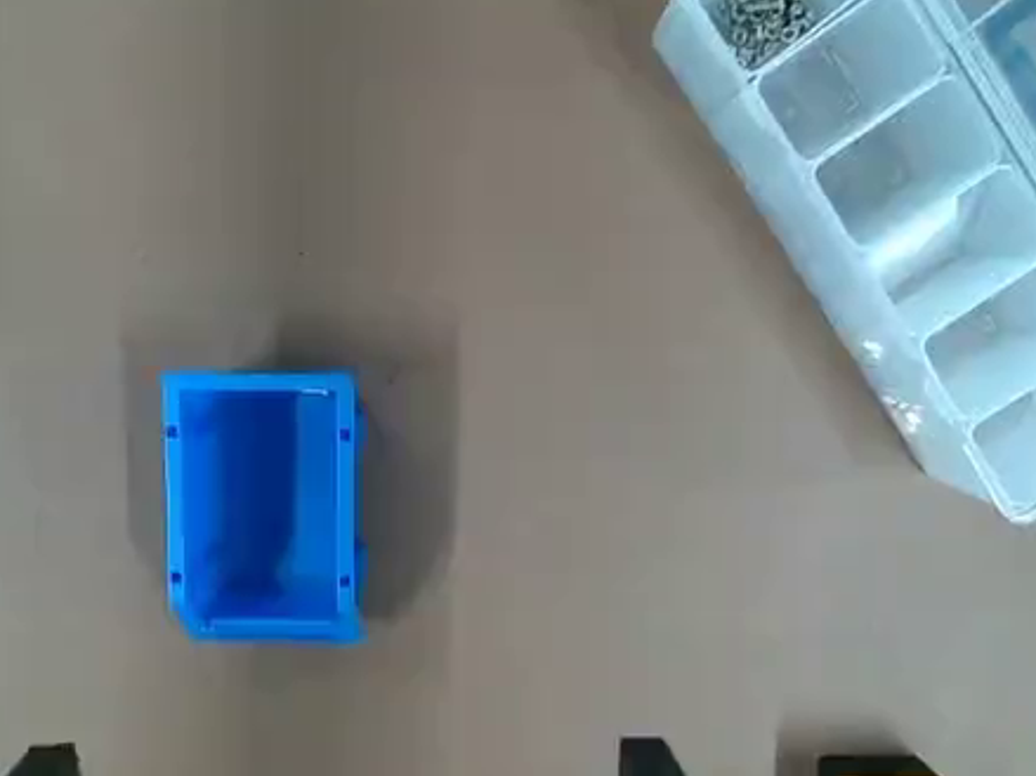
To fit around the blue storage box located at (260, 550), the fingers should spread 11.2 cm.
